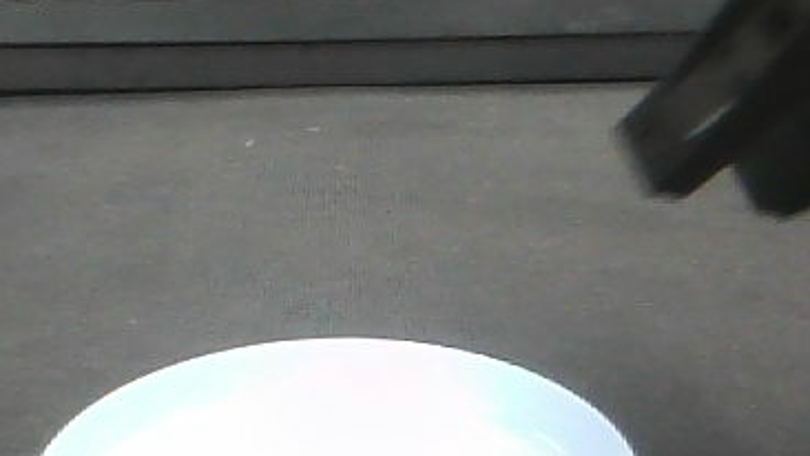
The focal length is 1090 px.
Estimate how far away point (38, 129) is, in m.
0.895
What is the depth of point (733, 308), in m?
0.506
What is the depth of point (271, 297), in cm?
53.1
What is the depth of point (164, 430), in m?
0.389
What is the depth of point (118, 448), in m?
0.370
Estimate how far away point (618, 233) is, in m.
0.610
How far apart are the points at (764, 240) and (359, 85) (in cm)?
49.8
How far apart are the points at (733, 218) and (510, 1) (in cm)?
42.6
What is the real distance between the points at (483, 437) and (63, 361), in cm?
18.5
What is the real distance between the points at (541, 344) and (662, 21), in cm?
63.0
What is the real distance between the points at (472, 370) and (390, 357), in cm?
3.3
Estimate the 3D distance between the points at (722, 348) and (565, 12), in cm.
59.3
